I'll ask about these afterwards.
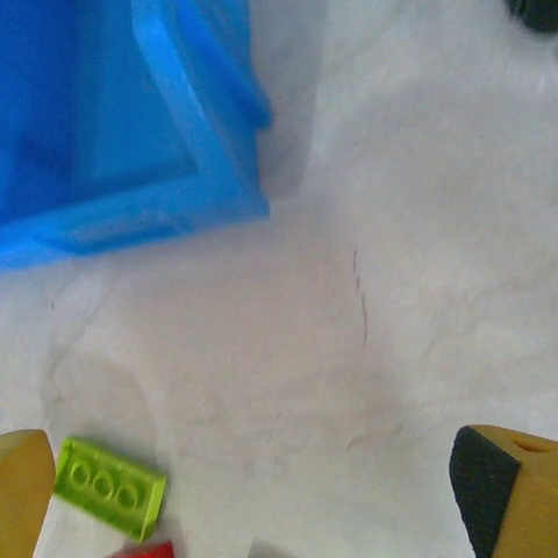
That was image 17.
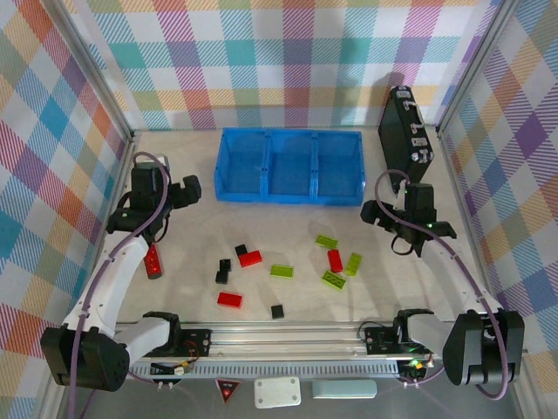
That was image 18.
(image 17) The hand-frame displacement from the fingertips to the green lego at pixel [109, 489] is 0.073 metres left, 0.129 metres down and 0.096 metres forward.
